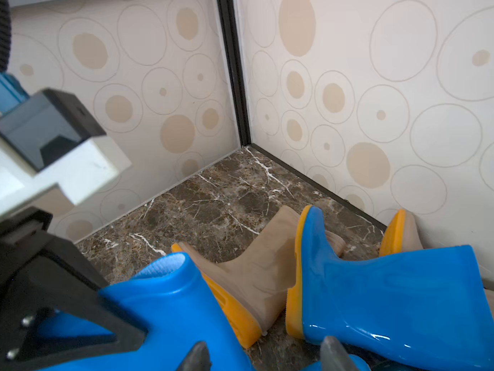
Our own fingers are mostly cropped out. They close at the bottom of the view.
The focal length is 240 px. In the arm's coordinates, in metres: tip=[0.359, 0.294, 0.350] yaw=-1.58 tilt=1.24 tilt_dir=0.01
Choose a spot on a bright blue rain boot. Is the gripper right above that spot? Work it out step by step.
Bright blue rain boot: pixel (403, 305)
Spot straight below the gripper: below the picture
Gap right in the picture ≈ 0.184 m
Gap up in the picture ≈ 0.128 m
Picture right, in the arm's axes = (cos(yaw), sin(yaw)) = (cos(-1.58), sin(-1.58)) = (-0.009, -1.000)
Picture up, in the arm's axes = (-sin(yaw), cos(yaw)) = (1.000, -0.009)
Move = gap right * picture right + gap up * picture up = 0.184 * (-0.009, -1.000) + 0.128 * (1.000, -0.009) = (0.126, -0.185) m
New position = tip + move = (0.359, 0.294) + (0.126, -0.185) = (0.485, 0.109) m
Length of the move = sqrt(0.126^2 + (-0.185)^2) = 0.224 m
Lined up (within 0.02 m)? 0.224 >= 0.02, so no
